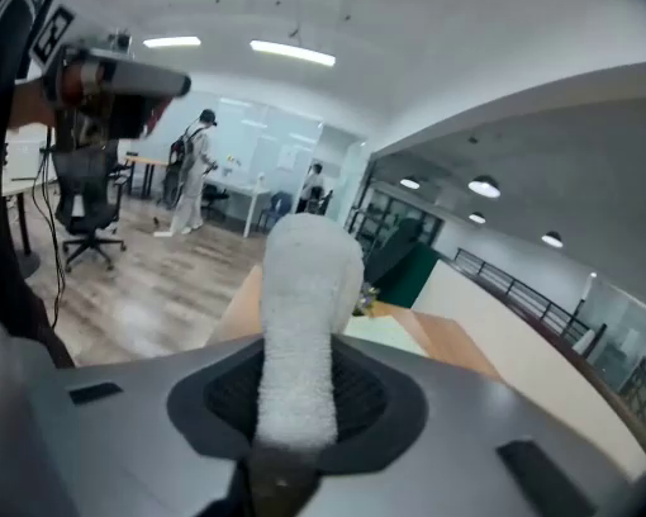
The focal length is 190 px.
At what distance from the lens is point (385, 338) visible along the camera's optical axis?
509 millimetres

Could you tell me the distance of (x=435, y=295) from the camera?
1121 millimetres

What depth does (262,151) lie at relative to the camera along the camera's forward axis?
10.480 feet

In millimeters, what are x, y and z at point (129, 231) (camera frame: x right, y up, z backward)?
(-2201, 257, -1552)

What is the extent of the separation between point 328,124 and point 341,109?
1.214 feet

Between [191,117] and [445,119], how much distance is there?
13.819 feet

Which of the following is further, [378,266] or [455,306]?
[378,266]

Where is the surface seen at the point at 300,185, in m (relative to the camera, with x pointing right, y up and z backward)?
(-0.423, 1.425, -3.543)

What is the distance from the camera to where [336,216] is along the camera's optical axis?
417.9cm

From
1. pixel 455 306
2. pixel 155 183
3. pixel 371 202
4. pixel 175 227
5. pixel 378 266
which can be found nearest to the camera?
pixel 455 306

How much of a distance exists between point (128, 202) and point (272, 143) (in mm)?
2759

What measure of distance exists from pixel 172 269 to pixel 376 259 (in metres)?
1.856

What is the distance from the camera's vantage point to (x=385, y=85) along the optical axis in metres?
2.650

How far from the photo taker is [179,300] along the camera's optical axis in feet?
3.981

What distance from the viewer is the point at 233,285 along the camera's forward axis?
167.3cm

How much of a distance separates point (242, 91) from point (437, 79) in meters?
3.279

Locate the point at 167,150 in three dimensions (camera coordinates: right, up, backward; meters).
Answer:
(-3.131, 2.149, -2.769)

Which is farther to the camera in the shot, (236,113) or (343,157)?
(343,157)

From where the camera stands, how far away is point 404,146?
2.411 m

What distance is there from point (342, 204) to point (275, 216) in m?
1.534

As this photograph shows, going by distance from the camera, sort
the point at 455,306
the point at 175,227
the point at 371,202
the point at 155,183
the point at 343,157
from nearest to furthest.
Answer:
the point at 455,306, the point at 175,227, the point at 155,183, the point at 343,157, the point at 371,202

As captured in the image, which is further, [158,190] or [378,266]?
[158,190]

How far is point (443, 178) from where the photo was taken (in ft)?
17.933
